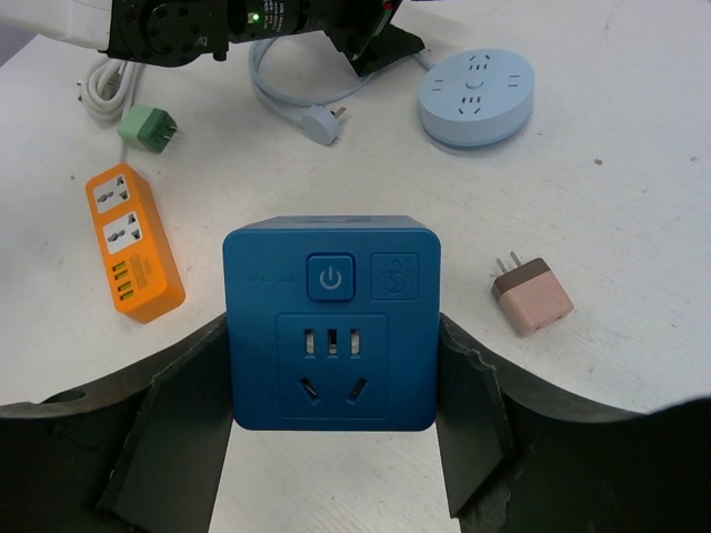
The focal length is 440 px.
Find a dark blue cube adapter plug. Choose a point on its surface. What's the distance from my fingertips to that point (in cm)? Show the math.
Where the fingertips would meet: pixel (337, 321), depth ≈ 14.9 cm
Dark blue cube adapter plug: pixel (334, 294), depth ≈ 11.6 cm
Forward = object depth − fingertip depth = 11.6 − 14.9 = -3.3 cm
Right of the fingertips ≈ 0.1 cm
Down from the fingertips ≈ -1.1 cm
Total distance = √(forward² + right² + down²) = √((-3.3)² + 0.1² + (-1.1)²) = 3.5 cm
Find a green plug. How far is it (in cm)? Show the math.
Location: (147, 128)
Opposite edges: (121, 122), (172, 134)
Apparent size = √((172 − 121)² + (134 − 122)²) = 52 px
Actual size ≈ 5.2 cm
Depth = focal length × actual size / apparent size = 440 × 5.2 / 52 = 44.0 cm
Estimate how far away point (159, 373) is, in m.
0.09
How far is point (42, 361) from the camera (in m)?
0.39
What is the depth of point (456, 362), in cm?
10.9
